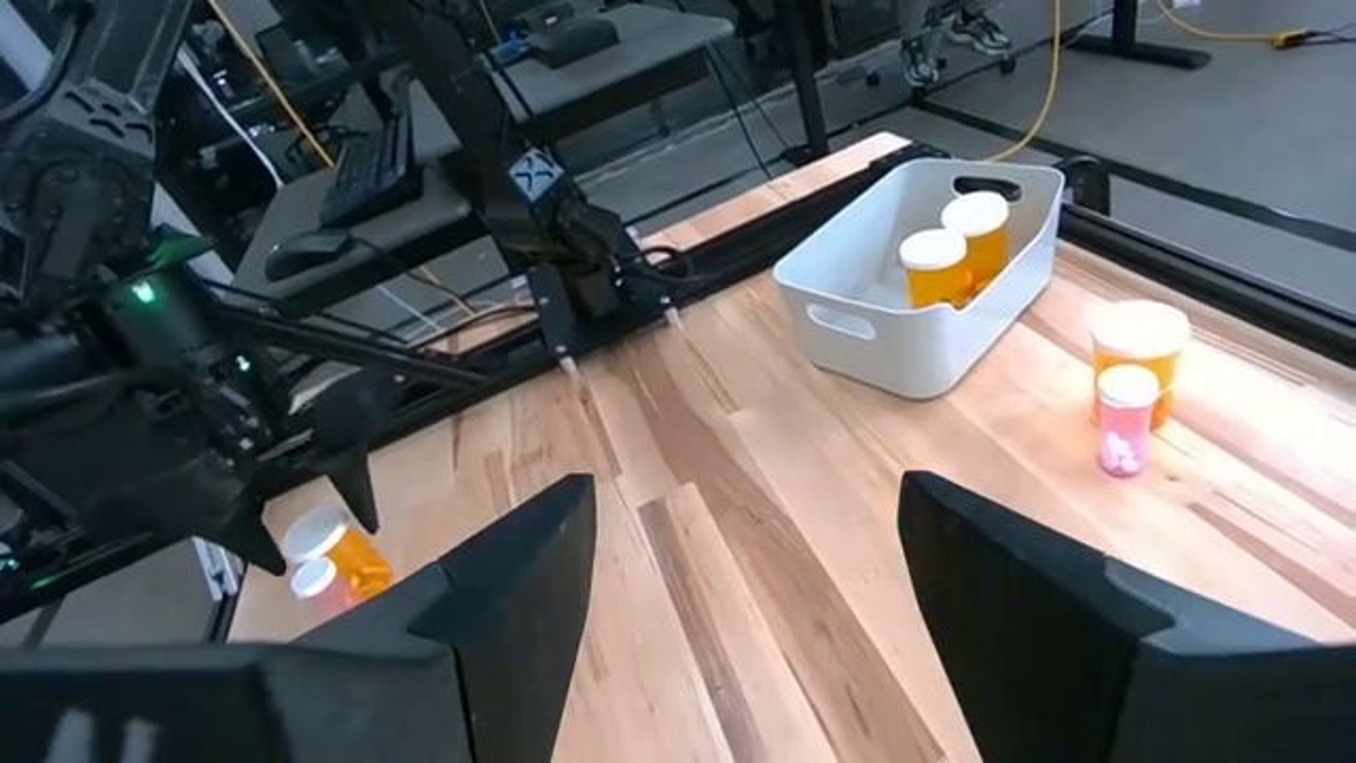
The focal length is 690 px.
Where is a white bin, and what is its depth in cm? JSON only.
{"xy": [905, 348], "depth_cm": 44.4}
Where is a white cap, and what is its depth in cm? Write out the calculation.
Position in the image: (935, 246)
Edge pixels: (899, 250), (965, 250)
Span in pixels = 965 - 899 = 66 px
True span ≈ 4.5 cm
Depth = focal length * true span / span in pixels = 690 * 4.5 / 66 = 47.0 cm
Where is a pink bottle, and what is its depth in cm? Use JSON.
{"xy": [1128, 382], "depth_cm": 35.3}
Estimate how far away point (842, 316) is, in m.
0.468
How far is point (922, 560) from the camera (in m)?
0.096
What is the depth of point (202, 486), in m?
0.358
